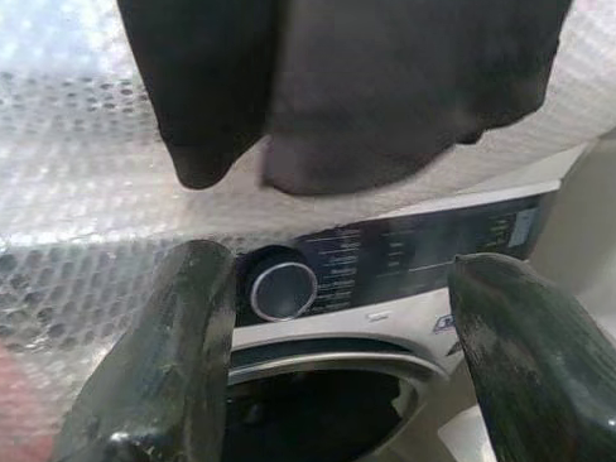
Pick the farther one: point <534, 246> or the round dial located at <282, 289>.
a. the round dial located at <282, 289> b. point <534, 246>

b. point <534, 246>

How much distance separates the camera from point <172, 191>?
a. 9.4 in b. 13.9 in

a. 9.4 in

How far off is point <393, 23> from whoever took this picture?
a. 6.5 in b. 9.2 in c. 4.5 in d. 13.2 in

a. 6.5 in

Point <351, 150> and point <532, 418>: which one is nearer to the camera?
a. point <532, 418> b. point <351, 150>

a. point <532, 418>

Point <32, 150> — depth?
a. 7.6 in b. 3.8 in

a. 7.6 in

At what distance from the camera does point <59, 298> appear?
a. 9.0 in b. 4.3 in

a. 9.0 in

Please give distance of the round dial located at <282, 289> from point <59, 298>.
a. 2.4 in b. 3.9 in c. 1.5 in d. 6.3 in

d. 6.3 in

